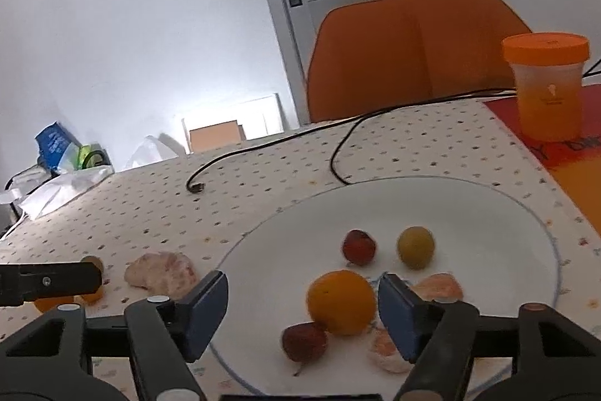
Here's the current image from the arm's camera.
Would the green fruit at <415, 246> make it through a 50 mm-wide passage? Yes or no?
yes
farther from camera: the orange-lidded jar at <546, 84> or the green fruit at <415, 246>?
the orange-lidded jar
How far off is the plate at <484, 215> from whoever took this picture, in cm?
roughly 25.7 cm
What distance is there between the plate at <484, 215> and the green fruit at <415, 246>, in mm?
roughly 52 mm
